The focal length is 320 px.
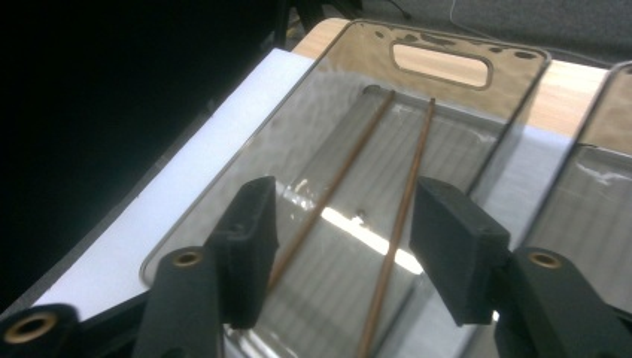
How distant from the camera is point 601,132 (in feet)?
0.727

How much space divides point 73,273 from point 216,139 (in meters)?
0.205

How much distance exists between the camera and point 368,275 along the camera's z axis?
239mm

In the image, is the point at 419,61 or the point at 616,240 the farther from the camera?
the point at 419,61

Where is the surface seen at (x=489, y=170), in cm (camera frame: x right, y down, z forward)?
(10.3, -0.6, 18.9)

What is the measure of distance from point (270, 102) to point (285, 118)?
12.2 centimetres

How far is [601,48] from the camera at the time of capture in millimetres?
1081

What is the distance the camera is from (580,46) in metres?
1.111

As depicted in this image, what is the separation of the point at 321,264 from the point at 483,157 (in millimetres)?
154

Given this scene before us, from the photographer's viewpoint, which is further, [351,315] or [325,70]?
[325,70]

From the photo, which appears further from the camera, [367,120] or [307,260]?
[367,120]

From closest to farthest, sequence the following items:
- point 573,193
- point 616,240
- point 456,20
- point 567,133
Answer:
point 616,240 → point 573,193 → point 567,133 → point 456,20

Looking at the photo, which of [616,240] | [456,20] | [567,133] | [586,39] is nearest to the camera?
[616,240]

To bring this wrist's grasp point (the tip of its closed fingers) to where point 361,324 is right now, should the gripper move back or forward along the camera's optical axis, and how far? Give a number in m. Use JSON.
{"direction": "forward", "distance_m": 0.111}

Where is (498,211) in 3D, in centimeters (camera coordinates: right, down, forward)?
(13.4, 2.2, 23.4)

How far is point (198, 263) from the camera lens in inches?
2.59

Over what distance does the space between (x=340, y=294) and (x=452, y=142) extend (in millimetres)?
153

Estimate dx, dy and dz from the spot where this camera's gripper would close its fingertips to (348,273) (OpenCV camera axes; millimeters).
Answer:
(16, 62, 131)

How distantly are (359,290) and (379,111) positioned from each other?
0.546ft

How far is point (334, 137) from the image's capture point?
0.312 meters

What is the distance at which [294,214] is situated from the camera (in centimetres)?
28.4

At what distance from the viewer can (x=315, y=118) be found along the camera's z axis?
0.289 m

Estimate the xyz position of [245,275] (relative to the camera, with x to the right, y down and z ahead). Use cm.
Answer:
(-1.5, 2.1, 7.1)

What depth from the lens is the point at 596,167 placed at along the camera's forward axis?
227mm

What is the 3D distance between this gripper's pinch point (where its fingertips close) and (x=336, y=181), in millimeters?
174

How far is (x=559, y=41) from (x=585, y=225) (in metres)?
1.282

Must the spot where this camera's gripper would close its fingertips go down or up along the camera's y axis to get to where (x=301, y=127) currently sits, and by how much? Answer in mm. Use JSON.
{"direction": "up", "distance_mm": 54}
